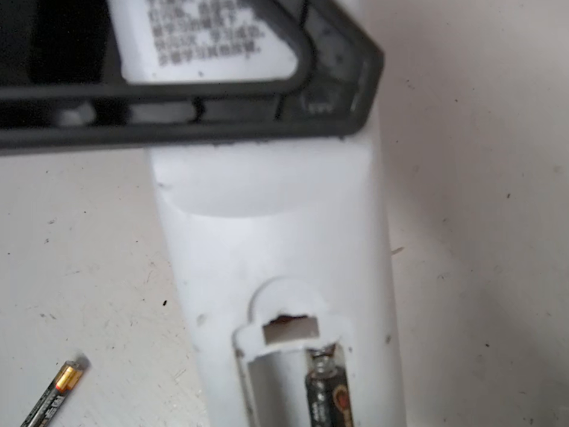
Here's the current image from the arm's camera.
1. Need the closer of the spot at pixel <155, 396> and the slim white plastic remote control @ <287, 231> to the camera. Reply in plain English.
The slim white plastic remote control @ <287, 231>, it seems.
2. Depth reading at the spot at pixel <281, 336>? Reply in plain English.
About 8.9 cm.
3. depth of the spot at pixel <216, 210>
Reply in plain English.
Roughly 8.5 cm.
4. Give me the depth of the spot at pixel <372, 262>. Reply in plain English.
Close to 8.5 cm.
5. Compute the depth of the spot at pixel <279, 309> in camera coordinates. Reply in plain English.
Its depth is about 8.7 cm.
